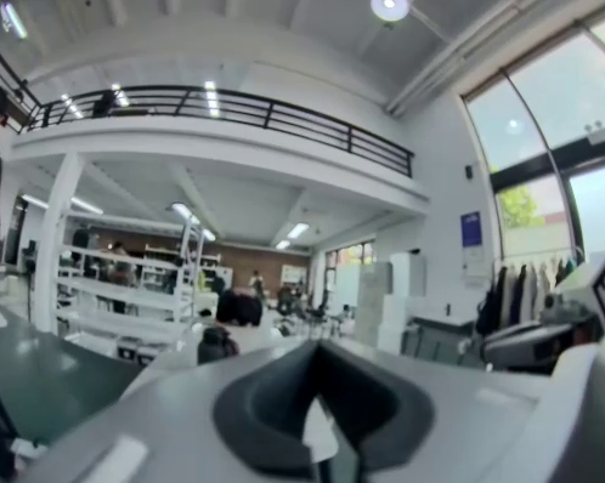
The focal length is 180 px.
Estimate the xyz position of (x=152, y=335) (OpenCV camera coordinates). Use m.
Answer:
(-1.646, 0.997, 1.540)

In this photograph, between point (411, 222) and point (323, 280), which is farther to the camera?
point (323, 280)

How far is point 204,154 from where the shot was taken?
5.991 ft

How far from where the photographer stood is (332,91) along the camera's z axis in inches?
116.06

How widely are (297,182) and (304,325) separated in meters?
3.943

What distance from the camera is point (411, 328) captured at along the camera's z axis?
2.094 metres

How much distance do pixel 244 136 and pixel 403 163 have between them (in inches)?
112.77

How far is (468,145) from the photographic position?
1.960m

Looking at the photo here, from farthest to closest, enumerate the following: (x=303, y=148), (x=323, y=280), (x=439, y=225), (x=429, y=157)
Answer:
(x=323, y=280) → (x=429, y=157) → (x=439, y=225) → (x=303, y=148)

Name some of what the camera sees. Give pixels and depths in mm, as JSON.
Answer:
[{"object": "jug", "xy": [214, 342], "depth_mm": 561}]

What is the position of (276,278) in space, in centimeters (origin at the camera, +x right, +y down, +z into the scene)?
(-83.4, 117.2, 568.6)

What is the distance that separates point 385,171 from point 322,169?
98.4 cm

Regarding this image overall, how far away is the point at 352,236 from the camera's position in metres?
4.747

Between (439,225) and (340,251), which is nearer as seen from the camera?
(439,225)

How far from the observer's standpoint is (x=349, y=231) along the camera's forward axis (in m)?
4.919

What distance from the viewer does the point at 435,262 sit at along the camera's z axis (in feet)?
7.946

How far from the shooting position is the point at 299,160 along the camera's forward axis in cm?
212.8

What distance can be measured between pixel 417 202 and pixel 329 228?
8.650 feet
